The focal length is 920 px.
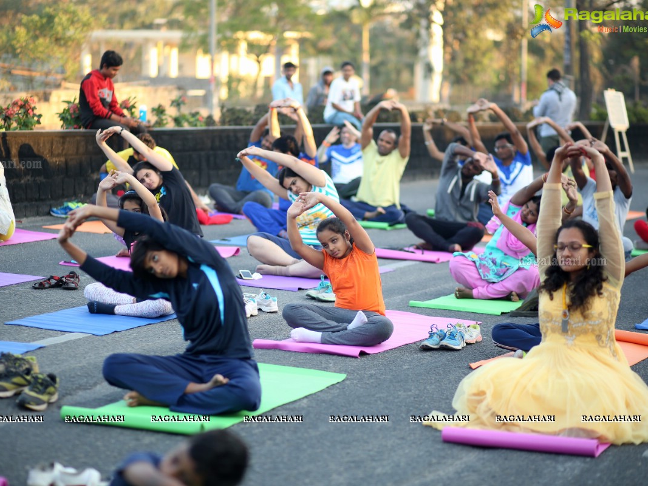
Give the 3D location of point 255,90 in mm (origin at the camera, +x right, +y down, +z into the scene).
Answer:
(-3092, -6915, 41834)

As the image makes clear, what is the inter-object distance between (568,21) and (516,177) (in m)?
12.8

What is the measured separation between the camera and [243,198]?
13.6 meters

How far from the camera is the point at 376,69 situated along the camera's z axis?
56.2 metres

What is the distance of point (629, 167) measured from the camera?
78.4 ft

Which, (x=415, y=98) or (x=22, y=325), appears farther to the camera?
(x=415, y=98)

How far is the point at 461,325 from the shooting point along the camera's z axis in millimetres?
6621

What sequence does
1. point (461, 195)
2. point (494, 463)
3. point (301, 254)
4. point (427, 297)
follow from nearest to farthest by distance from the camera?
point (494, 463)
point (301, 254)
point (427, 297)
point (461, 195)

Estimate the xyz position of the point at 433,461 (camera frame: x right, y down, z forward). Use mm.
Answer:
(505, 1008, 4262)

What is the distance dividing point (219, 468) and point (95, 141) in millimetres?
10306

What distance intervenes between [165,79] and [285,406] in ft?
110

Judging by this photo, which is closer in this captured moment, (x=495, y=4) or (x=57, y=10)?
(x=57, y=10)

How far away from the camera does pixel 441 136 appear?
1996 cm

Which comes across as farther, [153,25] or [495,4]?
[153,25]

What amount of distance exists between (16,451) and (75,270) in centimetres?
499

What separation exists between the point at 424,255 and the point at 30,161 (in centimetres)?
529

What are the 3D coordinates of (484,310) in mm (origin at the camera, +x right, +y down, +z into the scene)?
(1349, 563, 7744)

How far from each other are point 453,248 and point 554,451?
6.33m

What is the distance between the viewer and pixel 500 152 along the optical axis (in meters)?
11.9

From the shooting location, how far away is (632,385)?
471 cm

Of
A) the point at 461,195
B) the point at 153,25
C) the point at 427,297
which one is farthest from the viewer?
the point at 153,25

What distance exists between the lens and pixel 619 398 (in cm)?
459

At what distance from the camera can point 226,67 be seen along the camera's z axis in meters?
52.6
